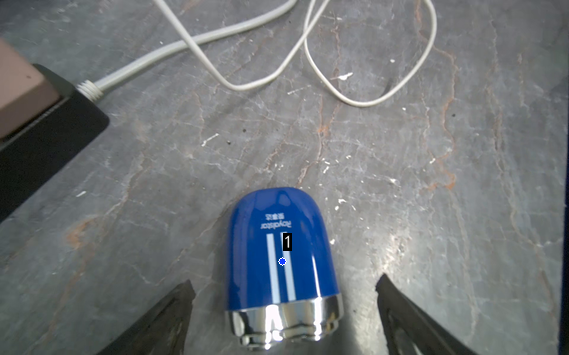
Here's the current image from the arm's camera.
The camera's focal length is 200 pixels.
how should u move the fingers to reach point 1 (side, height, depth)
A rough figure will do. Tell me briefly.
Head 0 millimetres to the left, 14 millimetres up and 5 millimetres forward.

